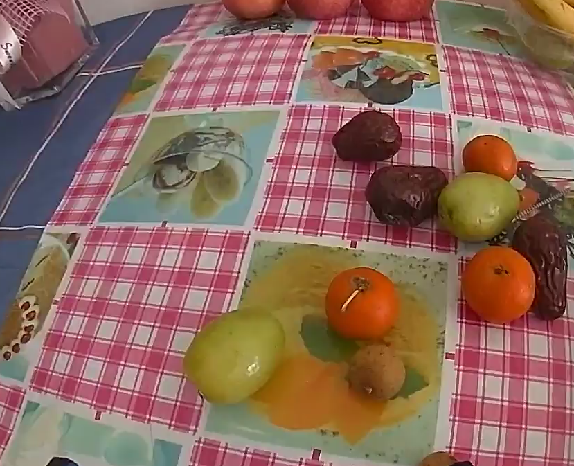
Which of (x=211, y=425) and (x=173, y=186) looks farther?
(x=173, y=186)

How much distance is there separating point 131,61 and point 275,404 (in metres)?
0.393

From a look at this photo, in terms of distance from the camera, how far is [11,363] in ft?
0.727

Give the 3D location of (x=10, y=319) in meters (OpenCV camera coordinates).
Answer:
(-0.188, 0.049, 0.242)

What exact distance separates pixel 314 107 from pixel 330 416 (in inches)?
8.60

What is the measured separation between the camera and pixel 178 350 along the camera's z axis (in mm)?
211

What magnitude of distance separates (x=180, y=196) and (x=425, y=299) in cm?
16.7

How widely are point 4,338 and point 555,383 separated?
1.091ft

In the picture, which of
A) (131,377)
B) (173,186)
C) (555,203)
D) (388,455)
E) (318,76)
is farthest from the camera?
(318,76)

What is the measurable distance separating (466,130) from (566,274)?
5.03 inches

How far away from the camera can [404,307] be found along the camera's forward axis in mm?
209

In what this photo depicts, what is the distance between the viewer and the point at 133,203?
0.922ft

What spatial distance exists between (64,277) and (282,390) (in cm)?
16.6

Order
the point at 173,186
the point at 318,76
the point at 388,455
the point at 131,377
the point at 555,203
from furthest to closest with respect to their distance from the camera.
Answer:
the point at 318,76
the point at 173,186
the point at 555,203
the point at 131,377
the point at 388,455

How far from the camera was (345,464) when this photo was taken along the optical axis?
6.55 inches

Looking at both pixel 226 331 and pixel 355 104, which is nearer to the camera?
pixel 226 331

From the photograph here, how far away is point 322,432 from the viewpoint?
177 millimetres

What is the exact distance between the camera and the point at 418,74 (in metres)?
0.318

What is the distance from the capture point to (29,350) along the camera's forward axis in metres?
0.225

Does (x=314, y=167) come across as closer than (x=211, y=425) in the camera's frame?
No

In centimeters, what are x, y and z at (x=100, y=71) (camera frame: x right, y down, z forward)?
(-19.9, -19.2, 42.4)

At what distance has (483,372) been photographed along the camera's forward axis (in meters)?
0.182

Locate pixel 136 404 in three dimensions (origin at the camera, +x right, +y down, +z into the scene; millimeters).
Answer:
(-78, 86, 196)
